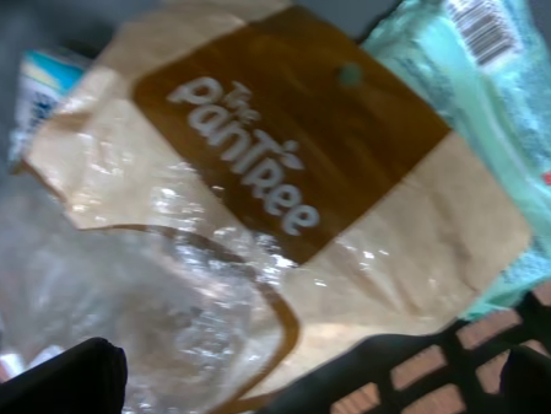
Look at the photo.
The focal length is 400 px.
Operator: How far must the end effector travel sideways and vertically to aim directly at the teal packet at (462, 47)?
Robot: right 5.6 centimetres and up 6.6 centimetres
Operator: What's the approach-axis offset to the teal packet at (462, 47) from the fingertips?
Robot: approx. 8.7 centimetres
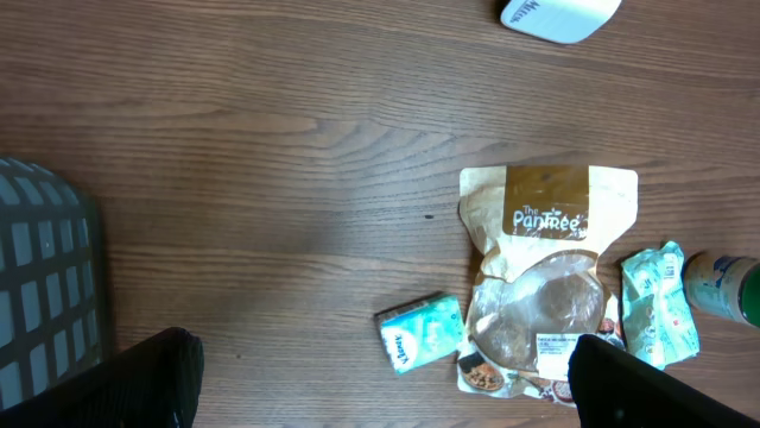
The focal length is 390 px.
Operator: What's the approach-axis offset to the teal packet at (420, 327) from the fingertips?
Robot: approx. 19.8 centimetres
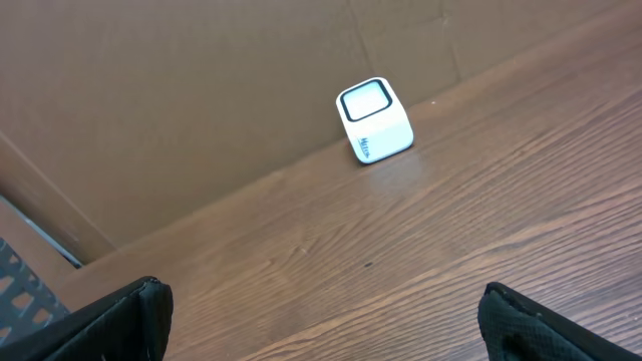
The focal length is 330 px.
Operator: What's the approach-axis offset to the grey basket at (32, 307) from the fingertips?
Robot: approx. 12.3 centimetres
